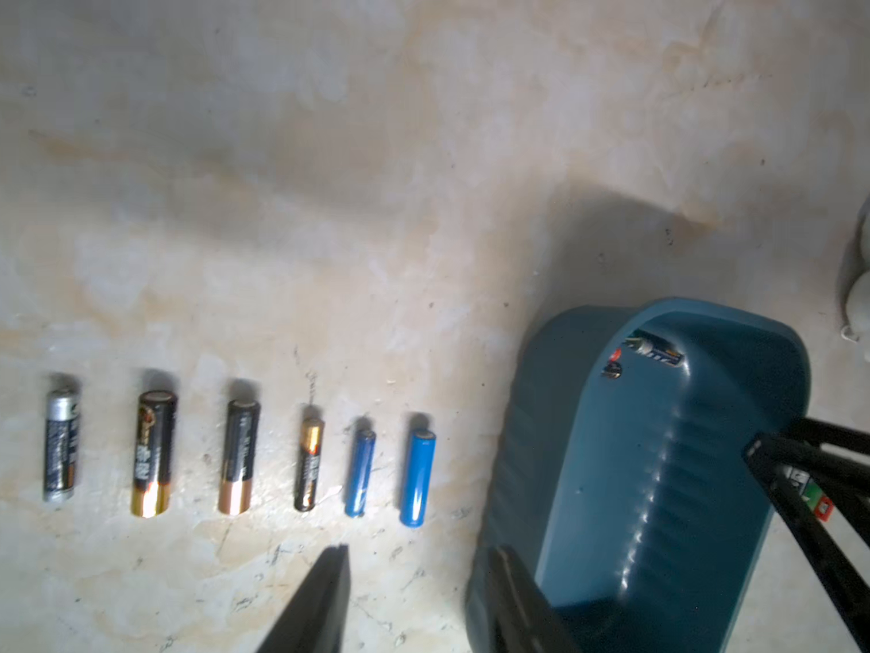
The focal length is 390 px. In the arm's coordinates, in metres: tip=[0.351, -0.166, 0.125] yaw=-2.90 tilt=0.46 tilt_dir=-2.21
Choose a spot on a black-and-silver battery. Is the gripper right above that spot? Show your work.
Black-and-silver battery: pixel (60, 444)
Spot straight below the gripper: (352, 412)
Offset right in the picture ≈ -0.115 m
Offset up in the picture ≈ 0.004 m
Picture right, in the arm's axes = (cos(yaw), sin(yaw)) = (cos(-2.90), sin(-2.90)) = (-0.971, -0.239)
Picture up, in the arm's axes = (-sin(yaw), cos(yaw)) = (0.239, -0.971)
Move = offset right × picture right + offset up × picture up = -0.115 × (-0.971, -0.239) + 0.004 × (0.239, -0.971) = (0.113, 0.024) m
Target = tip + move = (0.351, -0.166) + (0.113, 0.024) = (0.464, -0.142) m
Distance to move = √(0.113² + 0.024²) = 0.116 m
Lined up (within 0.02 m)? 0.116 ≥ 0.02, so no
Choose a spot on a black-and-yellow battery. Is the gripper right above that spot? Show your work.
Black-and-yellow battery: pixel (313, 425)
Spot straight below the gripper: (352, 412)
Offset right in the picture ≈ -0.020 m
Offset up in the picture ≈ -0.001 m
Picture right, in the arm's axes = (cos(yaw), sin(yaw)) = (cos(-2.90), sin(-2.90)) = (-0.971, -0.239)
Picture up, in the arm's axes = (-sin(yaw), cos(yaw)) = (0.239, -0.971)
Move = offset right × picture right + offset up × picture up = -0.020 × (-0.971, -0.239) + (-0.001) × (0.239, -0.971) = (0.019, 0.006) m
Target = tip + move = (0.351, -0.166) + (0.019, 0.006) = (0.370, -0.160) m
Distance to move = √(0.019² + 0.006²) = 0.01992 m
Lined up (within 0.02 m)? 0.01992 < 0.02, so yes
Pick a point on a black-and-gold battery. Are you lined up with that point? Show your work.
Black-and-gold battery: pixel (156, 420)
Spot straight below the gripper: (352, 412)
Offset right in the picture ≈ -0.081 m
Offset up in the picture ≈ 0.011 m (as if seen from straight overhead; perspective puts the point's pixel below the landing spot)
Picture right, in the arm's axes = (cos(yaw), sin(yaw)) = (cos(-2.90), sin(-2.90)) = (-0.971, -0.239)
Picture up, in the arm's axes = (-sin(yaw), cos(yaw)) = (0.239, -0.971)
Move = offset right × picture right + offset up × picture up = -0.081 × (-0.971, -0.239) + 0.011 × (0.239, -0.971) = (0.081, 0.009) m
Target = tip + move = (0.351, -0.166) + (0.081, 0.009) = (0.432, -0.157) m
Distance to move = √(0.081² + 0.009²) = 0.081 m
Lined up (within 0.02 m)? 0.081 ≥ 0.02, so no
